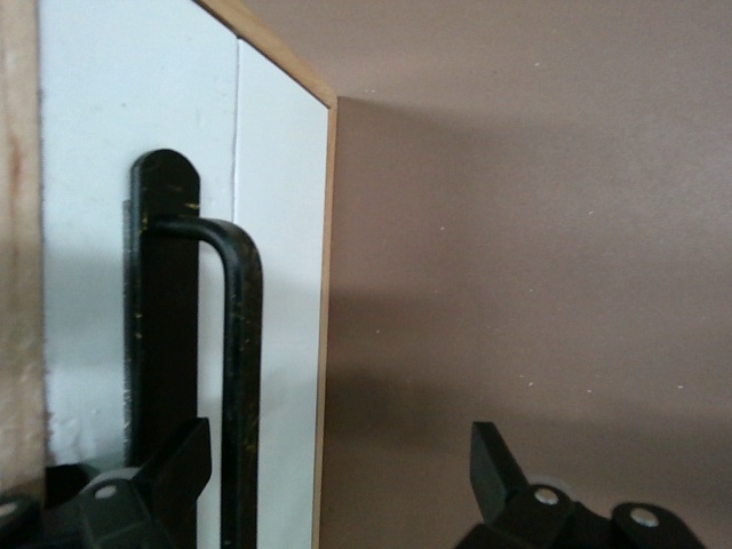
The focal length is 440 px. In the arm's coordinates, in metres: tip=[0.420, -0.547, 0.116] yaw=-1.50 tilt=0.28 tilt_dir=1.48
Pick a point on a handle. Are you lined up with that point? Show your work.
Handle: pixel (240, 376)
Going straight down, the gripper lands at: (406, 366)
Error right in the picture ~ -0.019 m
Error up in the picture ~ 0.035 m (measured parallel to the ground, though from here the point appears below the landing spot)
Picture right, in the arm's axes = (cos(yaw), sin(yaw)) = (cos(-1.50), sin(-1.50)) = (0.071, -0.997)
Picture up, in the arm's axes = (-sin(yaw), cos(yaw)) = (0.997, 0.071)
Move = error right * picture right + error up * picture up = -0.019 * (0.071, -0.997) + 0.035 * (0.997, 0.071) = (0.034, 0.021) m
New position = tip + move = (0.420, -0.547) + (0.034, 0.021) = (0.454, -0.526) m
Length of the move = sqrt(0.034**2 + 0.021**2) = 0.040 m
Lined up (within 0.02 m)? 0.040 >= 0.02, so no
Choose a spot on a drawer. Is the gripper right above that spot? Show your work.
Drawer: pixel (149, 229)
Going straight down, the gripper lands at: (406, 366)
Error right in the picture ~ -0.044 m
Error up in the picture ~ 0.080 m
Picture right, in the arm's axes = (cos(yaw), sin(yaw)) = (cos(-1.50), sin(-1.50)) = (0.071, -0.997)
Picture up, in the arm's axes = (-sin(yaw), cos(yaw)) = (0.997, 0.071)
Move = error right * picture right + error up * picture up = -0.044 * (0.071, -0.997) + 0.080 * (0.997, 0.071) = (0.077, 0.050) m
New position = tip + move = (0.420, -0.547) + (0.077, 0.050) = (0.497, -0.497) m
Length of the move = sqrt(0.077**2 + 0.050**2) = 0.092 m
Lined up (within 0.02 m)? 0.092 >= 0.02, so no
